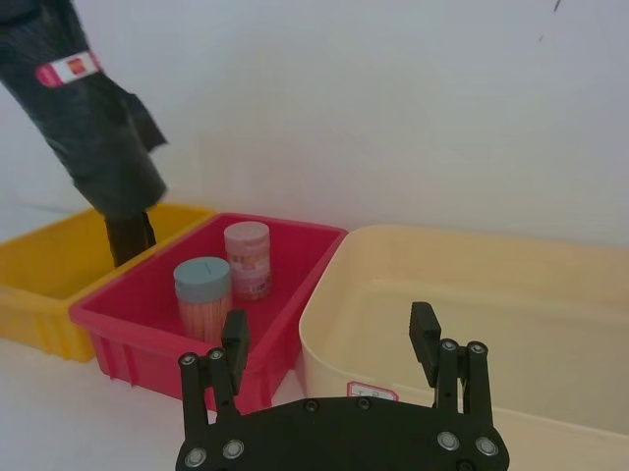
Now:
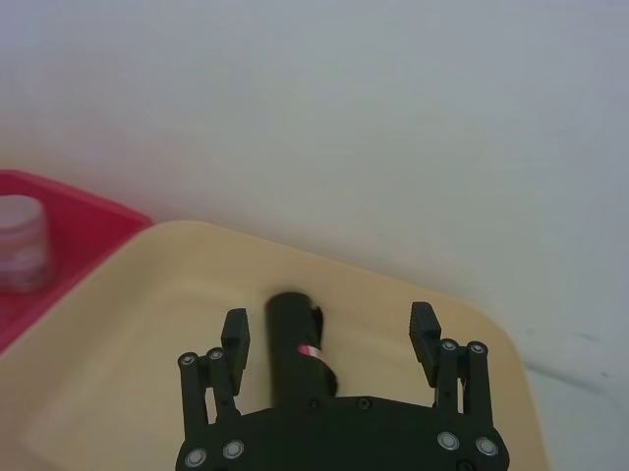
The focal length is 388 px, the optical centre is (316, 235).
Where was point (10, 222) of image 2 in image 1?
[255, 235]
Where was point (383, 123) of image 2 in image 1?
[545, 106]
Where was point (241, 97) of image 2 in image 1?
[414, 117]
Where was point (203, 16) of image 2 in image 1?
[383, 62]
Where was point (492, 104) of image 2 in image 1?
out of view
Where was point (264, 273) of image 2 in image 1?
[446, 261]
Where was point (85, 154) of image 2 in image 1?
[268, 197]
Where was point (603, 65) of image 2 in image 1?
out of view
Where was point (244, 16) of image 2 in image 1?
[419, 53]
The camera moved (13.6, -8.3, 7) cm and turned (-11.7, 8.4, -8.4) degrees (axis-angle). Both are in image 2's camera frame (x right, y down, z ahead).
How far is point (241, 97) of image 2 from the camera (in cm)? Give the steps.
Match in image 1: (414, 117)
Lens distortion: small
Corrected for the turn = (414, 117) rotated by (11.7, -8.4, 8.4) degrees = (384, 42)
Parallax in x = 384 − 241 = 143 px
Pixels from centre = 384 − 316 = 68 px
Depth = (focal length × move right − pixels from centre × move ahead) ÷ parallax = (388 × 13.6 − 68 × 7) ÷ 143 = (5276.8 − 476) ÷ 143 = 4800.8 ÷ 143 = 33.6 cm
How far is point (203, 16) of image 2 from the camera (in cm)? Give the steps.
Match in image 1: (383, 62)
Lens distortion: small
Corrected for the turn = (383, 62) rotated by (11.7, -8.4, 8.4) degrees = (363, -30)
Parallax in x = 363 − 203 = 160 px
Pixels from centre = 363 − 316 = 47 px
Depth = (focal length × move right − pixels from centre × move ahead) ÷ parallax = (388 × 13.6 − 47 × 7) ÷ 160 = (5276.8 − 329) ÷ 160 = 4947.8 ÷ 160 = 30.9 cm
